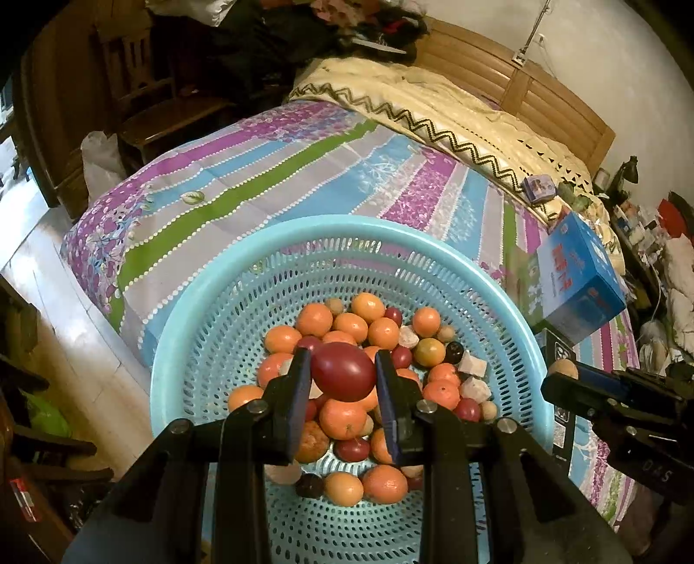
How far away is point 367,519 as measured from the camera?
0.605 ft

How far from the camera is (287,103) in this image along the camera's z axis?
791 mm

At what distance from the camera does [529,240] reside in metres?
0.55

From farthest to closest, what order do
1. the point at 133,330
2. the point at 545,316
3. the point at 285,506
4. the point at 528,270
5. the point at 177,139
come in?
the point at 177,139, the point at 528,270, the point at 545,316, the point at 133,330, the point at 285,506

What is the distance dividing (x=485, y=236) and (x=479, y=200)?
0.14m

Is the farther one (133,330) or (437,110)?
(437,110)

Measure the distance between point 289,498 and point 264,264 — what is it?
8.61 inches

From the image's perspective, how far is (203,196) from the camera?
14.72 inches

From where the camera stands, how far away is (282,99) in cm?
101.6

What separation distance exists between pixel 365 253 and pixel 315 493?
0.25m

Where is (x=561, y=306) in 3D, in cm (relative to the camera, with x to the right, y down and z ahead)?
(27.2, 2.2, 25.5)

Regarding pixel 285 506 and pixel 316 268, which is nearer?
pixel 285 506

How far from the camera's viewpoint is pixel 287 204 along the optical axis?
40.4 centimetres

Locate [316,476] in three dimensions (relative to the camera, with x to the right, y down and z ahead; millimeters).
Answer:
(-27, 168, 197)

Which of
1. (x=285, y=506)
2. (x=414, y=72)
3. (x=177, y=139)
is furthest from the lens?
(x=414, y=72)

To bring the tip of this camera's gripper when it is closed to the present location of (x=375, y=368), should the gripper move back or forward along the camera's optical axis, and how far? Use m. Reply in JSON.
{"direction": "back", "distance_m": 0.018}

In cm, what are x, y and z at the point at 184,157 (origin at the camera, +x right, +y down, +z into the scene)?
(-33.2, -27.0, 42.5)

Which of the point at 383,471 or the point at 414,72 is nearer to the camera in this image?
the point at 383,471

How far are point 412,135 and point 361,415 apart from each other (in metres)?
0.78

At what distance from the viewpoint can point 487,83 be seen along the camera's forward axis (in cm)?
110.8

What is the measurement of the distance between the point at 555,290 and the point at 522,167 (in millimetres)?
717

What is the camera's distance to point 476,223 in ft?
1.71

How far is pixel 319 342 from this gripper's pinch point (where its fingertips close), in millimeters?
128

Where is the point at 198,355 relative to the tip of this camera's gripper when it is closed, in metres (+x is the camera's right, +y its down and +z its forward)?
(-0.113, 0.016, 0.048)

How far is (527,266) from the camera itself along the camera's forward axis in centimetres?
39.2

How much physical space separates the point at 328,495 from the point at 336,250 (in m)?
0.24

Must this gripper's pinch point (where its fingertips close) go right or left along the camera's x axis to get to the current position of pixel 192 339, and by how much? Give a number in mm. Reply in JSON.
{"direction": "left", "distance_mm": 111}
